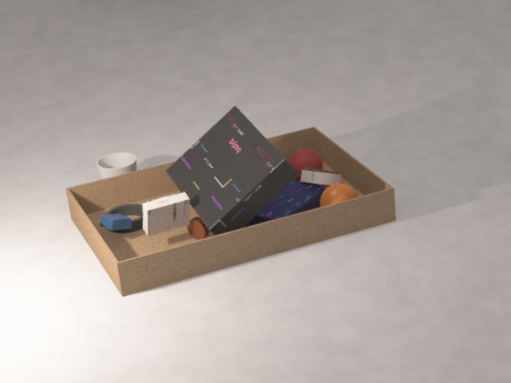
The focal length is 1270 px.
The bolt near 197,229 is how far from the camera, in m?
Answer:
2.65 m
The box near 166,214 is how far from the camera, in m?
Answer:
2.60 m
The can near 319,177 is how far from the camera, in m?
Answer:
2.71 m
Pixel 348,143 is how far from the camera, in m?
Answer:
3.05 m
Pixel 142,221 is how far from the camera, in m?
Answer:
2.73 m
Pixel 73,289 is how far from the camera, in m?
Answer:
2.53 m
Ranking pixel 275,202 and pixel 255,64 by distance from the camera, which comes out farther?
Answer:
pixel 255,64
